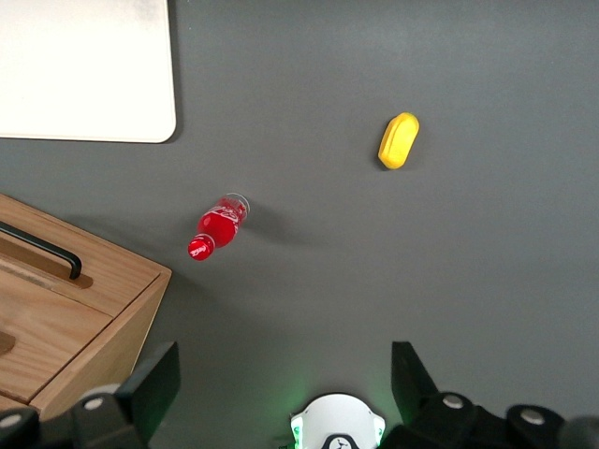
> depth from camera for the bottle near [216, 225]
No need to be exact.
roughly 48 cm
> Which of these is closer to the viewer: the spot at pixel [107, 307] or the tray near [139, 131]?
the spot at pixel [107, 307]
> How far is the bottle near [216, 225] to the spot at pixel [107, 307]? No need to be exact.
roughly 19 cm
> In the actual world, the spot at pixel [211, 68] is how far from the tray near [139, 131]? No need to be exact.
roughly 15 cm
